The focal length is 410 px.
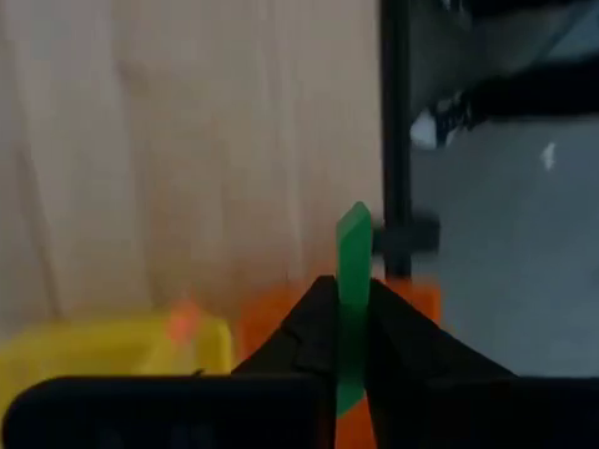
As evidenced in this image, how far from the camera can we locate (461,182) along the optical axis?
1.228 metres

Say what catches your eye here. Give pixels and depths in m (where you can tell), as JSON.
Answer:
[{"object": "orange bin", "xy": [413, 299]}, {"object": "green eraser", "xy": [353, 243]}, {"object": "yellow bin", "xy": [75, 362], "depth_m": 0.186}]

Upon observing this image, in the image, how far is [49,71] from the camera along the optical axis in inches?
8.11

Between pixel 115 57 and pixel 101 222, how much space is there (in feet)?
0.288

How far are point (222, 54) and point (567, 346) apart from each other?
176.2cm

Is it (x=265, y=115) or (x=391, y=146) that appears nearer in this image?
(x=265, y=115)

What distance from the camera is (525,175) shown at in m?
1.298

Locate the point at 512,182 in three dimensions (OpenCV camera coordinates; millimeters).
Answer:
(693, -136, 1286)

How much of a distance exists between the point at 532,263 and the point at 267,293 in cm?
139.6

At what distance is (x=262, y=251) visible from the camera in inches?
10.06

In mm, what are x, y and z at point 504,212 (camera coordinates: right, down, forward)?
(675, -38, 1299)

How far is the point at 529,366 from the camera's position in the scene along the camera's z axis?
147.0 centimetres

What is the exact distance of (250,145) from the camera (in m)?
0.242

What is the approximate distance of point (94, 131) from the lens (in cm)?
21.6

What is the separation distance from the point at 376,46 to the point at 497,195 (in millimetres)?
1182

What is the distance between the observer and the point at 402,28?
0.256 m

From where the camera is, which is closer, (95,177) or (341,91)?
(95,177)

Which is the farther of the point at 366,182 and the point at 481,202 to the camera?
the point at 481,202
